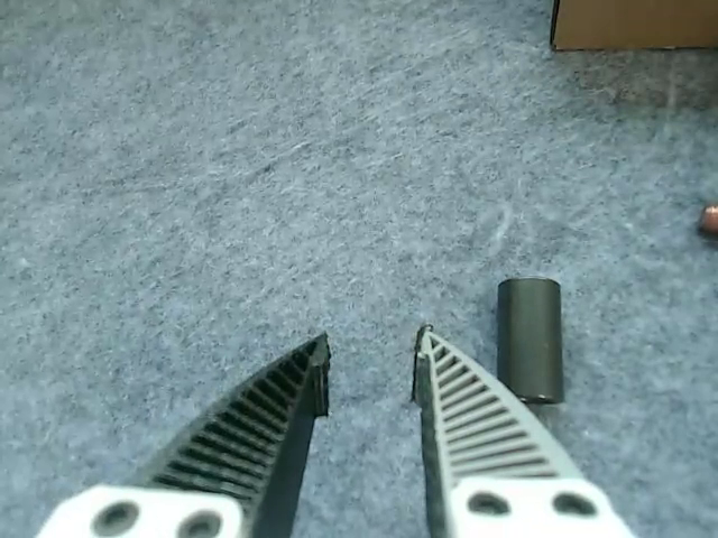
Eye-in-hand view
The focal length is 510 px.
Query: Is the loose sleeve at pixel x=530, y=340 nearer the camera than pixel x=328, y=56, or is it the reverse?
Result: the loose sleeve at pixel x=530, y=340
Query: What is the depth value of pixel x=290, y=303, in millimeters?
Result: 176 millimeters
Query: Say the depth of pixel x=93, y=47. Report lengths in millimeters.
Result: 251 millimeters
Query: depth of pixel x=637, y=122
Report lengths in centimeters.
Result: 16.8 centimeters
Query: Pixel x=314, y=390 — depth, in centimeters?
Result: 11.9 centimeters
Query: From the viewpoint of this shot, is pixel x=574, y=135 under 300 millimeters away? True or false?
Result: true
